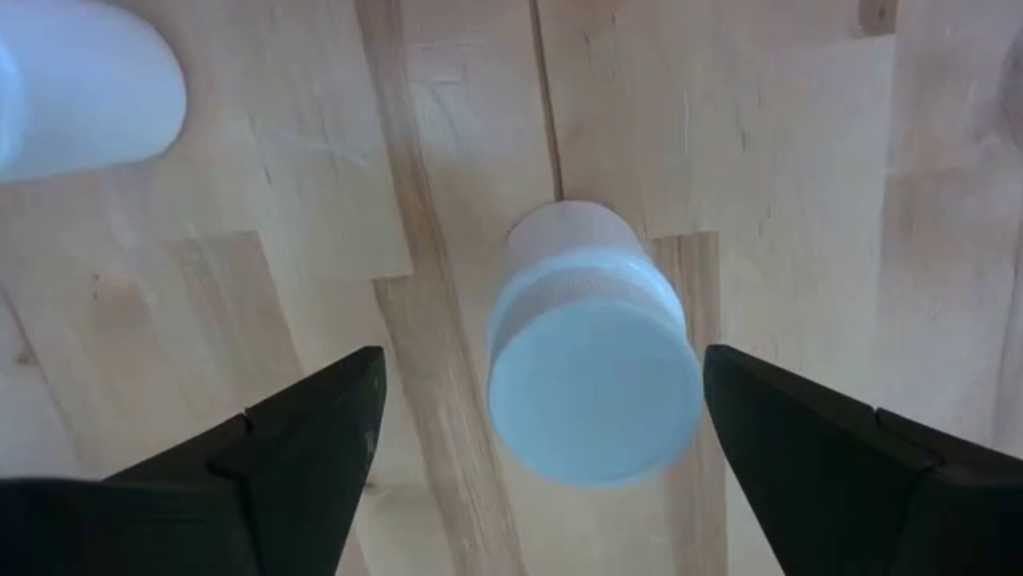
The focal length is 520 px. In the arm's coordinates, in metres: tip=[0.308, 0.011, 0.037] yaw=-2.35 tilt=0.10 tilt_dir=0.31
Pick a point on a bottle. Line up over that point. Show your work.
Bottle: at (590, 360)
Going straight down, the gripper lands at: (559, 372)
Error right in the image ≈ 0.004 m
Error up in the image ≈ 0.016 m
Image right, in the arm's axes = (cos(yaw), sin(yaw)) = (cos(-2.35), sin(-2.35)) = (-0.703, -0.711)
Image up, in the arm's axes = (-sin(yaw), cos(yaw)) = (0.711, -0.703)
Move = error right × image right + error up × image up = 0.004 × (-0.703, -0.711) + 0.016 × (0.711, -0.703) = (0.009, -0.014) m
Target = tip + move = (0.308, 0.011) + (0.009, -0.014) = (0.317, -0.003) m
Length of the move = √(0.009² + (-0.014)²) = 0.017 m
Lined up before moving (within 0.02 m)? 0.017 < 0.02, so yes
